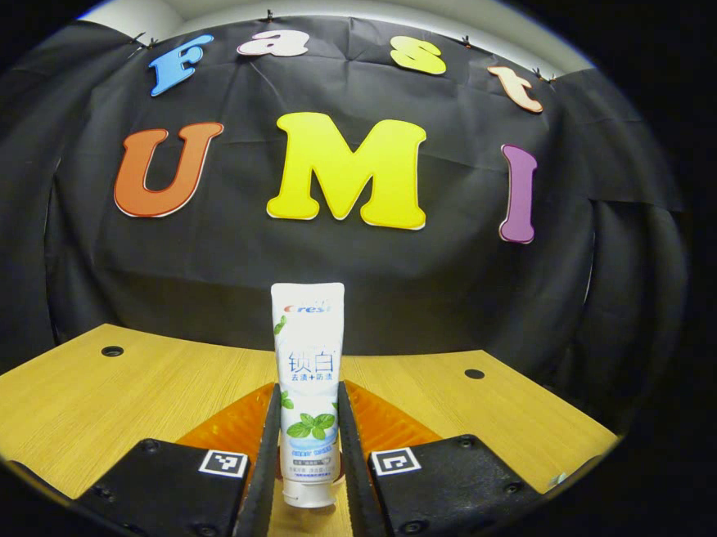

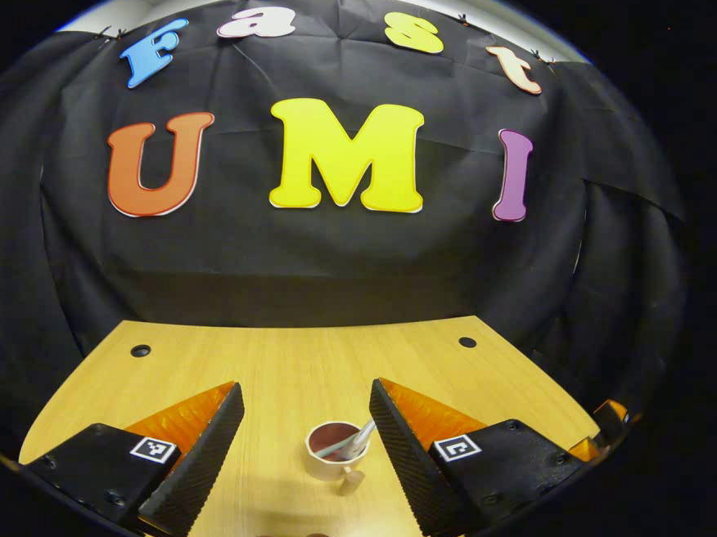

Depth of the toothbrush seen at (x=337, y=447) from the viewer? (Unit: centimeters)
~23.2cm
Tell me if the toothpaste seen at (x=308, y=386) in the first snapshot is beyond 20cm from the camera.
Nope
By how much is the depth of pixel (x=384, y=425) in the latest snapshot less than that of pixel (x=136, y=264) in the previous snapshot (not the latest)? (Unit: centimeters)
32.0cm
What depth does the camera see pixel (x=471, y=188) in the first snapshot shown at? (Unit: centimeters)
~57.5cm
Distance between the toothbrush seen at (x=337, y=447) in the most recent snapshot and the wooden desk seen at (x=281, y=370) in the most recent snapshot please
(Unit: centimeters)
~25.0cm
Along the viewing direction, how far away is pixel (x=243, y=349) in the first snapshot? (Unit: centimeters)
~47.9cm
